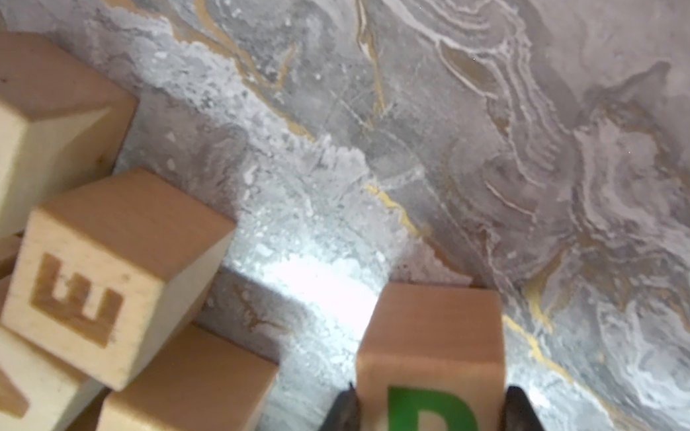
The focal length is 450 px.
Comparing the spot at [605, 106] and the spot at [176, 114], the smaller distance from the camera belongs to the spot at [605, 106].
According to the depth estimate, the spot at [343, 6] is ten centimetres from the camera.
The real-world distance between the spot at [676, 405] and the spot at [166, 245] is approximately thirteen centimetres.
